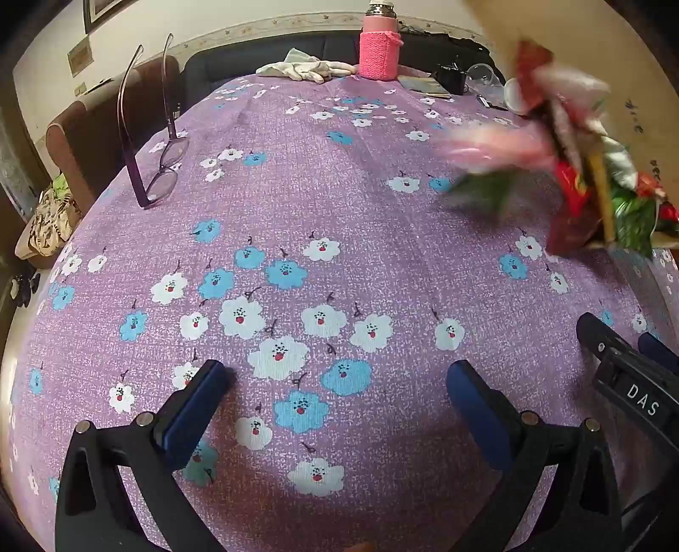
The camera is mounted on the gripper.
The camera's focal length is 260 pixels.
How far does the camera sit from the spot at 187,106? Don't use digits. one hundred two centimetres
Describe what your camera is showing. An open black gripper is over a table with a patterned purple cover, with eyeglasses on the left, a pink bottle and pale gloves at the far end, and a cardboard box and colorful wrapped items on the right.
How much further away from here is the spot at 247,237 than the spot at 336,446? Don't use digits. six centimetres
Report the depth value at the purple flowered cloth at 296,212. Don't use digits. seventeen centimetres
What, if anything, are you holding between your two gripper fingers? I'm not holding anything between my fingers.
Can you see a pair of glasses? Yes, on the left.
